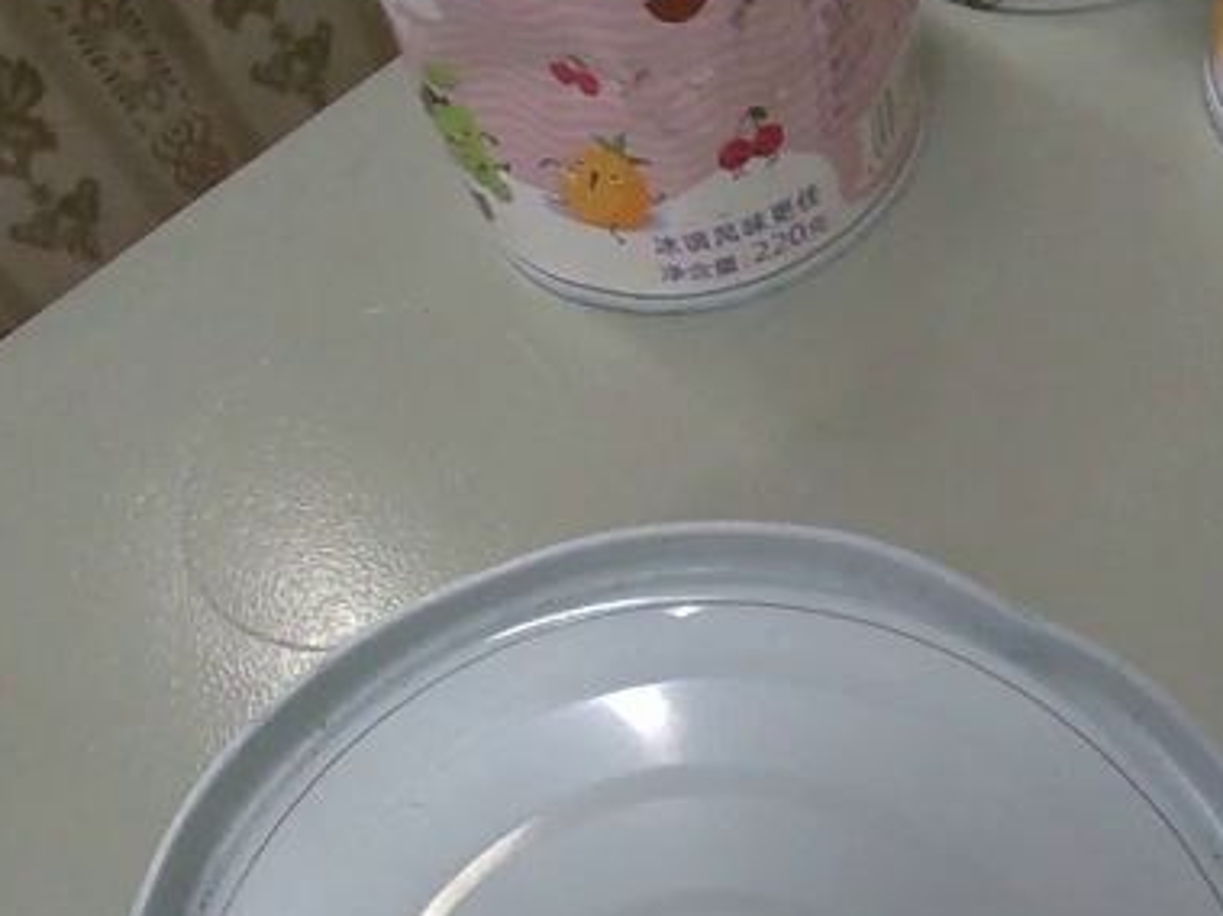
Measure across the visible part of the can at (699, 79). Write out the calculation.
Physical size ~ 7.0 cm
Edge pixels: (417, 79), (914, 79)
Size in pixels = 914 - 417 = 497 px
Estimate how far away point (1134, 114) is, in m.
0.191
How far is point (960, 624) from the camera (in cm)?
7.7
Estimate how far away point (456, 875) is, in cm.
7.4
